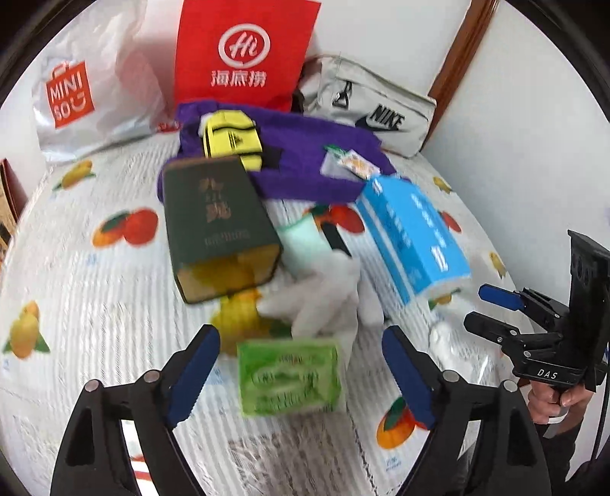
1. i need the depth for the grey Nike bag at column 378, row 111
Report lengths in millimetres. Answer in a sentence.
Relative to the camera, the grey Nike bag at column 378, row 111 sits at a depth of 391 millimeters.
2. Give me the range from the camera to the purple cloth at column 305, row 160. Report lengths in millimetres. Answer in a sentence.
The picture puts the purple cloth at column 305, row 160 at a depth of 333 millimeters.
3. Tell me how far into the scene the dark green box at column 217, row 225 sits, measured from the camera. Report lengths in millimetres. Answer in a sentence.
Looking through the camera, the dark green box at column 217, row 225 is about 155 millimeters away.
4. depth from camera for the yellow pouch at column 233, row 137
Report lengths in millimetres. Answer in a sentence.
The estimated depth of the yellow pouch at column 233, row 137 from the camera is 250 millimeters.
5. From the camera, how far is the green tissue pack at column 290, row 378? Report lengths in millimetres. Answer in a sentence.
Along the camera's viewing axis, the green tissue pack at column 290, row 378 is 142 millimeters out.
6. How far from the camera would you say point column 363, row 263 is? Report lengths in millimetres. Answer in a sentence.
The camera's distance to point column 363, row 263 comes out to 259 millimeters.
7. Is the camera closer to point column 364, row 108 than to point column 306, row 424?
no
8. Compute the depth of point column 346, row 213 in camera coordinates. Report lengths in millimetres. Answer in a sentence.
In this image, the depth of point column 346, row 213 is roughly 299 millimeters.
